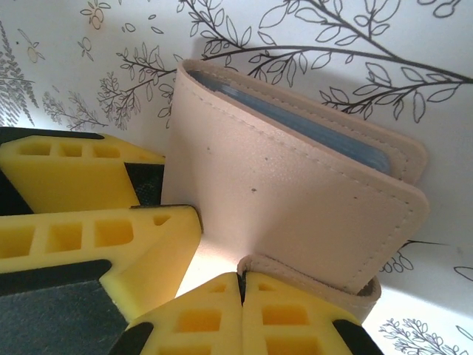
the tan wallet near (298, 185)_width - 7 cm
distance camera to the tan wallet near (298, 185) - 7 cm
